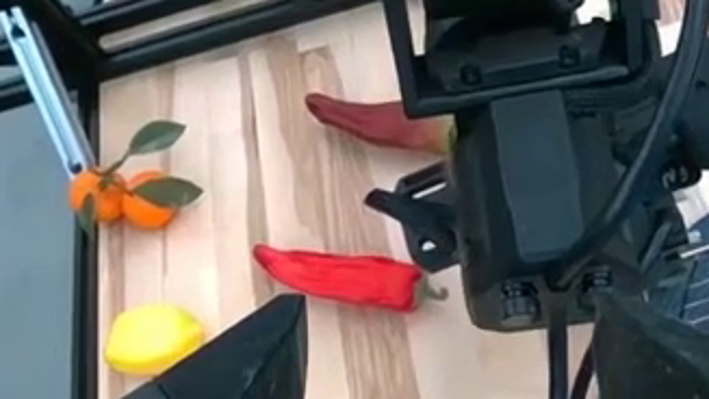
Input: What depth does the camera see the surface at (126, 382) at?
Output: 0.522 metres
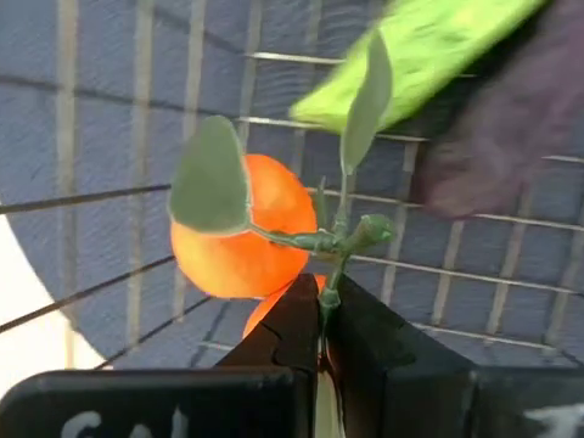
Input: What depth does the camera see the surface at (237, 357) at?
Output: 0.062 metres
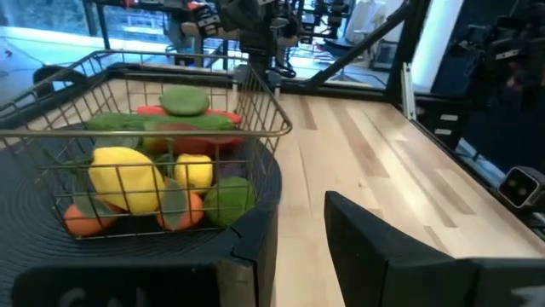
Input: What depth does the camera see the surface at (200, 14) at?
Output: 0.536 metres
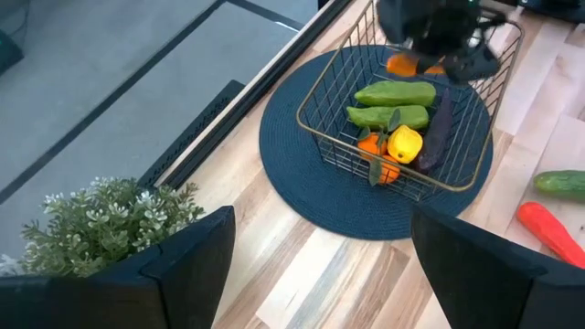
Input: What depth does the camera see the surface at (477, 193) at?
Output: 0.432 metres
